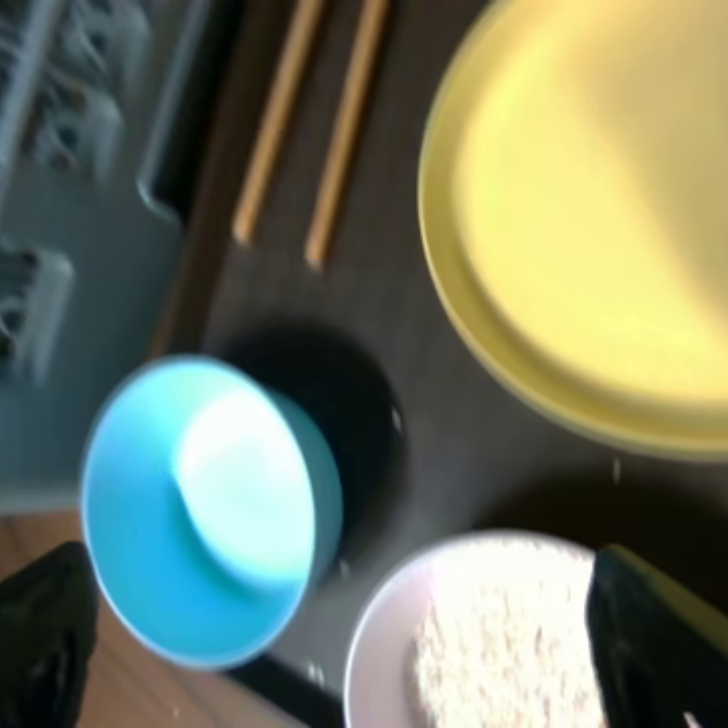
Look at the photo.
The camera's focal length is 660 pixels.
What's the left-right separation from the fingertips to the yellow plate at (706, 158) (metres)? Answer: 0.125 metres to the right, more or less.
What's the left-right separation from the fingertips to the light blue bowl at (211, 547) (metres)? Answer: Looks like 0.059 metres to the left.
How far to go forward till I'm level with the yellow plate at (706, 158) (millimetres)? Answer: 158 millimetres ahead.
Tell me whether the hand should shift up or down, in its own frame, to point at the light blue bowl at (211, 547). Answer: It's down.
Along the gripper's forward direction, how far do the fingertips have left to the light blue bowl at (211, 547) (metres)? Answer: 0.174 metres more.
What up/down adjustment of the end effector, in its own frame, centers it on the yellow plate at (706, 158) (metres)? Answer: You'd move 0.042 metres up.
